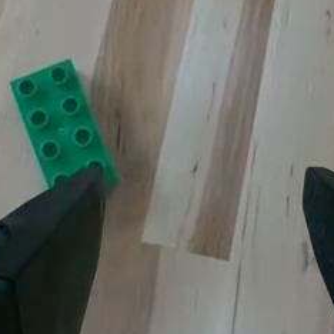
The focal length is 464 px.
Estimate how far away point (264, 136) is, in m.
0.240
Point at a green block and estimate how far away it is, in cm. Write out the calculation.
Location: (63, 120)
Opposite edges: (32, 145), (94, 121)
Apparent span = sqrt((94 - 32)^2 + (145 - 121)^2) = 66 px
True span ≈ 3.1 cm
Distance from the camera = focal length * true span / apparent span = 464 * 3.1 / 66 = 21.8 cm
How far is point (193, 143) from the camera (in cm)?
23.8
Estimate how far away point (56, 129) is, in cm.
21.7
